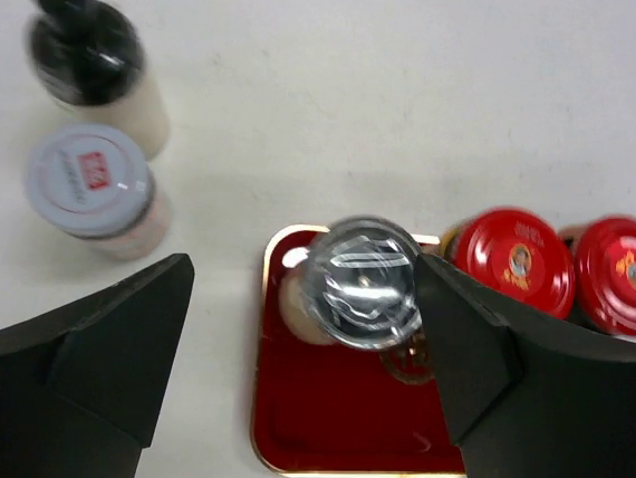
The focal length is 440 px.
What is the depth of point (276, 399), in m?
0.306
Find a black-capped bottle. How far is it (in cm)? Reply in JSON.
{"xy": [86, 53], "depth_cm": 22.9}
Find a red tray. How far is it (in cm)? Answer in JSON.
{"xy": [331, 413], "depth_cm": 31.1}
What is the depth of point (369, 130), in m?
0.381
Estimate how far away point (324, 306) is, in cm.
19.6
